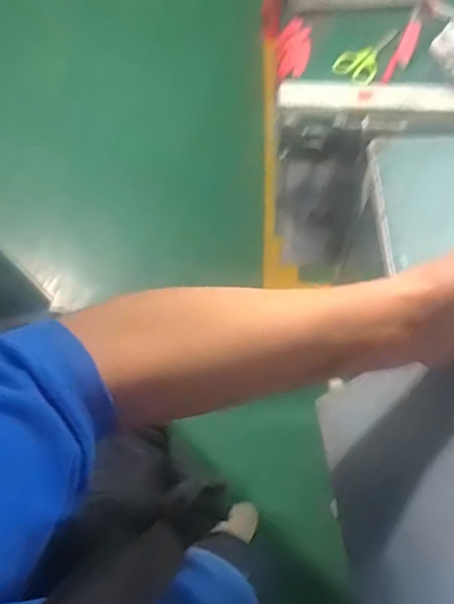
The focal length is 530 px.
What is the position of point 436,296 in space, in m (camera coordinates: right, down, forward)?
(0.099, -0.002, 0.238)

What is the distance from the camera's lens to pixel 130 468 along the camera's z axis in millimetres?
449

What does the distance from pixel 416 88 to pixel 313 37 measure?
17.4 cm

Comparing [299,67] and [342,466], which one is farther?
[299,67]

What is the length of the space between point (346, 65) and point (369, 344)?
64.5 cm

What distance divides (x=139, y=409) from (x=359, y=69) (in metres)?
0.680

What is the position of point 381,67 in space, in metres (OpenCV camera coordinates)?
(0.229, -0.341, 0.766)

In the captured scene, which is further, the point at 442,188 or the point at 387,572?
the point at 442,188

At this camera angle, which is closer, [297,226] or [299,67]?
[299,67]

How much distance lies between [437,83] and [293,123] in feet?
0.737

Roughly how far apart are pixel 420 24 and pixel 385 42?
64 mm

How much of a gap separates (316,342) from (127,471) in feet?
0.855

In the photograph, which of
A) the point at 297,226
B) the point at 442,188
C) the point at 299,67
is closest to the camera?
the point at 442,188

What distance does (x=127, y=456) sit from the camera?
0.457 metres

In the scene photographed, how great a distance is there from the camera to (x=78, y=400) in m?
0.248

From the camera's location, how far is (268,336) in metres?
0.252

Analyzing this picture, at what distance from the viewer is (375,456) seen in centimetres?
32.5

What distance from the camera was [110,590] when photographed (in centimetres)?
25.1

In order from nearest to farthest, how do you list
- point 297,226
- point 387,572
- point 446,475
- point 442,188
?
point 446,475
point 387,572
point 442,188
point 297,226

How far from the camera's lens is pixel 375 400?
0.330 metres

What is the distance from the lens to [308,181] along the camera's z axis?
0.880 meters

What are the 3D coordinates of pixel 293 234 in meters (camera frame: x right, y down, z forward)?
(0.129, -0.122, 0.969)

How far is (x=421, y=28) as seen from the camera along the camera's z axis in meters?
0.788
